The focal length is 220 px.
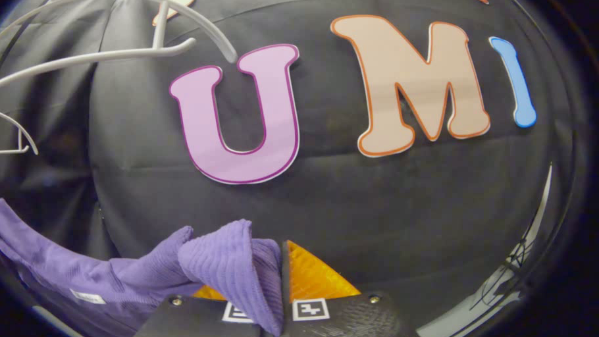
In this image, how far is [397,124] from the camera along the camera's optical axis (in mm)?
345

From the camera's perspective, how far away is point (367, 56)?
319mm

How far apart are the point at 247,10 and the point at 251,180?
0.430 metres

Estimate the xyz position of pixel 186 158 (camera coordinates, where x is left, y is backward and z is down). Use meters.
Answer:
(0.230, -0.389, -0.021)

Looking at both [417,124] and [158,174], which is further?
[158,174]

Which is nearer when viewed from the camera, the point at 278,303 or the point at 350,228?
the point at 278,303

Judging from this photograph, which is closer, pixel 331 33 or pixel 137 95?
pixel 331 33

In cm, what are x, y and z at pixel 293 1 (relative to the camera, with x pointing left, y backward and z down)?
(-0.2, -32.7, -41.4)

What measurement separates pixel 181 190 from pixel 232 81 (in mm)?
276

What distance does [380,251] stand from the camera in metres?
0.380

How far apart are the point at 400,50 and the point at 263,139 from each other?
0.333m

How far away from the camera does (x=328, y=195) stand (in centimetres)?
37.5

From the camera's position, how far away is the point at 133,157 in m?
0.382

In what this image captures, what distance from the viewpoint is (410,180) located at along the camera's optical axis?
1.181ft

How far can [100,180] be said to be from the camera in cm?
38.4

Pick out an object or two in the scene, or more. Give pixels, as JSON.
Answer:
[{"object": "small white tag", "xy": [85, 297]}, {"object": "purple garment", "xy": [49, 256]}]

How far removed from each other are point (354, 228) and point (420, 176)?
0.546 ft

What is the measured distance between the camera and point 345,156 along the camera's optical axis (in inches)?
14.38
